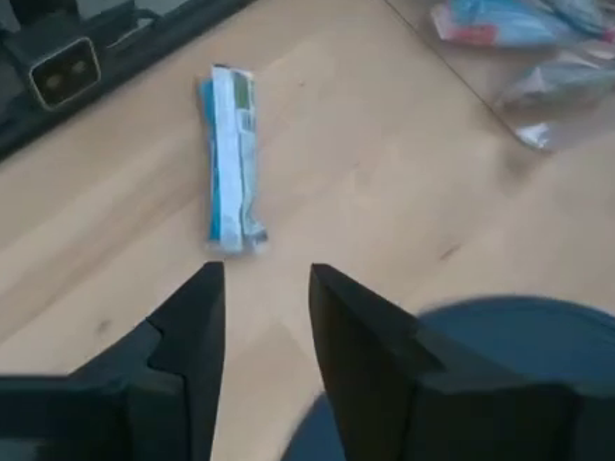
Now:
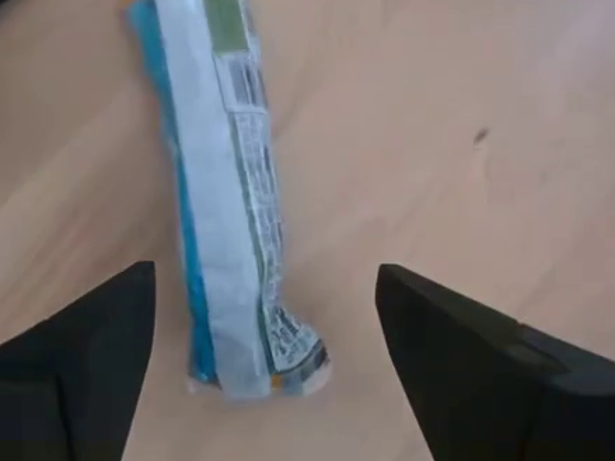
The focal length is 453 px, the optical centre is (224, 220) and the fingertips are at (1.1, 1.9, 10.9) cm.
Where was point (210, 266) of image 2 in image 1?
[224, 191]
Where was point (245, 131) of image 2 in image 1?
[245, 141]
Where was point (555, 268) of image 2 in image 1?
[382, 225]
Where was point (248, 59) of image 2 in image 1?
[250, 112]
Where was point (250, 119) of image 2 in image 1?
[247, 137]
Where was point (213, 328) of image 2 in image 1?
[221, 215]
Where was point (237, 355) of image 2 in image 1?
[230, 226]
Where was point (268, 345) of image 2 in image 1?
[242, 225]
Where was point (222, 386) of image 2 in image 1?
[221, 240]
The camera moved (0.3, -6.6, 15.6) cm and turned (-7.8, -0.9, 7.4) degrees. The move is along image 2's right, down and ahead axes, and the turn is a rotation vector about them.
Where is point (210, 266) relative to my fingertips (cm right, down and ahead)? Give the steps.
In image 1: (224, 191)
Lens distortion: small
With the camera's turn undone = (224, 191) rotated by (7.8, 0.9, -7.4) degrees = (223, 128)
Parallax in y = 128 - 266 = -138 px
Pixels from centre = 128 - 220 = -92 px
Depth = (focal length * move down - pixels from centre * move ahead) / parallax = (453 * (-6.6) - (-92) * 15.6) / (-138) = (-2989.8 - (-1435.2)) / (-138) = -1554.6 / (-138) = 11.3 cm
Right of the camera = (x - centre x) * depth / focal length = (210 - 224) * 11.3 / 453 = -0.3 cm
Down from the camera = (y - centre y) * depth / focal length = (266 - 220) * 11.3 / 453 = 1.1 cm
From the fingertips = (right, down, depth) - fingertips = (-0.3, 1.1, 11.3) - (1.1, 1.9, 10.9) = (-1.4, -0.8, 0.4) cm
If I closed now, would that point be between the fingertips? maybe
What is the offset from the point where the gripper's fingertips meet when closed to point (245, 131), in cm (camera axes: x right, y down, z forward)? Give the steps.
In image 1: (245, 141)
Lens distortion: small
With the camera's turn undone = (245, 141) rotated by (7.8, 0.9, -7.4) degrees = (238, 73)
Parallax in y = 73 - 131 = -58 px
Pixels from centre = 73 - 220 = -147 px
Depth = (focal length * move down - pixels from centre * move ahead) / parallax = (453 * (-6.6) - (-147) * 15.6) / (-58) = (-2989.8 - (-2293.2)) / (-58) = -696.6 / (-58) = 12.0 cm
Right of the camera = (x - centre x) * depth / focal length = (245 - 224) * 12.0 / 453 = 0.6 cm
Down from the camera = (y - centre y) * depth / focal length = (131 - 220) * 12.0 / 453 = -2.4 cm
From the fingertips = (right, down, depth) - fingertips = (0.6, -2.4, 12.0) - (1.1, 1.9, 10.9) = (-0.5, -4.3, 1.1) cm
If I closed now, would that point be between the fingertips? no
